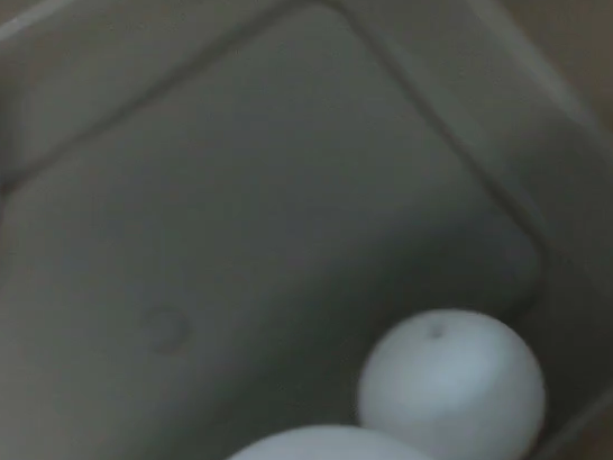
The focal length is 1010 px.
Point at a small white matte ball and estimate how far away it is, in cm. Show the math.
Position in the image: (451, 381)
Endpoints: (379, 343), (538, 434)
Size in the image = sqrt((538 - 379)^2 + (434 - 343)^2) = 183 px
Actual size ≈ 3.8 cm
Distance = focal length * actual size / size in the image = 1010 * 3.8 / 183 = 21.0 cm
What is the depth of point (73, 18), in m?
0.25
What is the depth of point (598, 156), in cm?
26.5
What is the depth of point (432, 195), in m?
0.26
